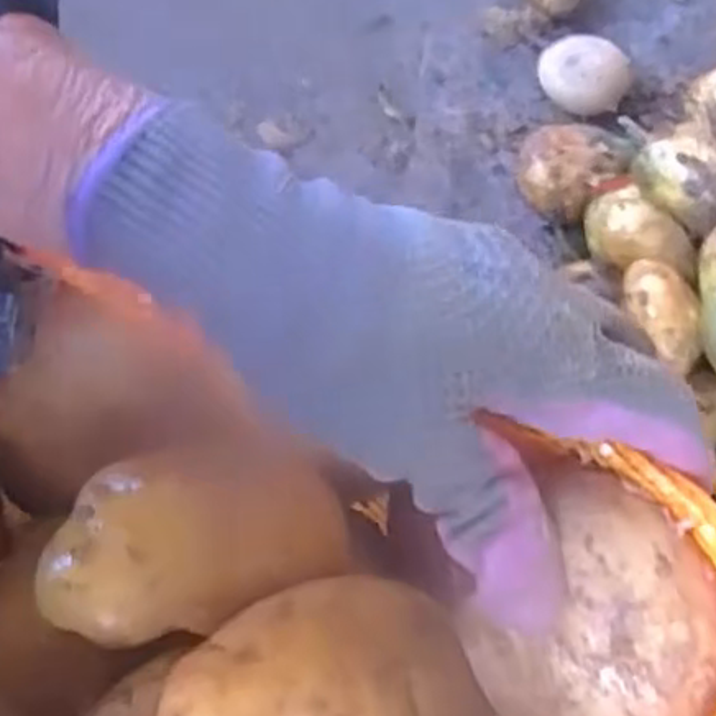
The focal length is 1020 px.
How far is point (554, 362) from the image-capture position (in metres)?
0.242

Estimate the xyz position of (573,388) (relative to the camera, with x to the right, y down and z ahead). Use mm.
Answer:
(52, 7, 246)

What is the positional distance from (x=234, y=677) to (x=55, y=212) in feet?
0.393

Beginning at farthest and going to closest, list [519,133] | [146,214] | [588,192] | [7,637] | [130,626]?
[519,133] → [588,192] → [7,637] → [130,626] → [146,214]

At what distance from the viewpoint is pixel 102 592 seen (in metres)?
0.295

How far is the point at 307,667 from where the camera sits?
0.870 feet

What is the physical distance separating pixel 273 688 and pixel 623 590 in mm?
87

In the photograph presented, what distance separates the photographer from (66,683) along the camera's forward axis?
346mm

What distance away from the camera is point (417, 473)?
0.253m

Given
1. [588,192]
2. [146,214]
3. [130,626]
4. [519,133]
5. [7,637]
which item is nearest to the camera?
[146,214]

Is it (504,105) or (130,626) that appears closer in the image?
(130,626)

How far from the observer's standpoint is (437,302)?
0.775 feet

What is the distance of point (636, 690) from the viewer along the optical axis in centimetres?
25.2

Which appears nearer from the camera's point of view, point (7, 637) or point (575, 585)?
point (575, 585)

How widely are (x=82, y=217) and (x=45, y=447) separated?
0.463ft

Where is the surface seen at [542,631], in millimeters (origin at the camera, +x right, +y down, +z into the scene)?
(45, 66, 256)

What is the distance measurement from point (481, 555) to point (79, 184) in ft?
0.431

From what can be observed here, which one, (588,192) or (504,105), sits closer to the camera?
(588,192)

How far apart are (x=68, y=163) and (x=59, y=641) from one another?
0.178 metres

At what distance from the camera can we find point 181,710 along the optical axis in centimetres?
25.1

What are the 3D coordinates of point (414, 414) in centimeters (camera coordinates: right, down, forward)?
(1.3, 1.3, 24.2)

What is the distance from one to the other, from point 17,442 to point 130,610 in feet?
0.299

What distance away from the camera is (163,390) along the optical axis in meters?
0.336
